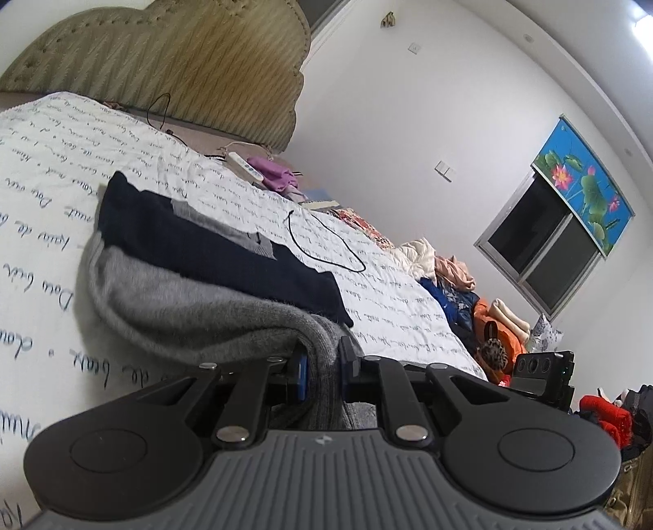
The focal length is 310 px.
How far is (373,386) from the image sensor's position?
0.301 ft

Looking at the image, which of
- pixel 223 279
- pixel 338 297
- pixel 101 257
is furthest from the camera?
pixel 338 297

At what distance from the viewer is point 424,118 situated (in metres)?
2.139

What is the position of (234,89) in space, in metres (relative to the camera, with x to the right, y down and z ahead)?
(-0.431, -0.885, 1.258)

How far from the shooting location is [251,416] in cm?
6.6

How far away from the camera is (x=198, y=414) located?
0.068 metres

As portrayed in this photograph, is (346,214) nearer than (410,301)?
No

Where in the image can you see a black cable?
(319, 259)

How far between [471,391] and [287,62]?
181.5 cm

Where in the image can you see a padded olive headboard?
[172,69]

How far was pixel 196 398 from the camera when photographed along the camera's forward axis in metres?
0.072

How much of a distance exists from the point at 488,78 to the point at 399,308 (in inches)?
92.59

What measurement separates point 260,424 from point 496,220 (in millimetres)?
2628

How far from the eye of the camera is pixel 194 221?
0.464 m

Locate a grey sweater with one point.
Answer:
(196, 310)

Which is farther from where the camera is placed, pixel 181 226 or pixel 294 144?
pixel 294 144

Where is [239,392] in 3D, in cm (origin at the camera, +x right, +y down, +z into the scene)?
(-2.3, 3.3, 7.6)

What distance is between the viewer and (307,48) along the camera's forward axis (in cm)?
145.3

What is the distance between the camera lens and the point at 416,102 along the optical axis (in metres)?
2.117

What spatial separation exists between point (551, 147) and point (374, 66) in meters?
1.659

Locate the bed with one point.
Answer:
[37, 171]

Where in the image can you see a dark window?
(539, 245)
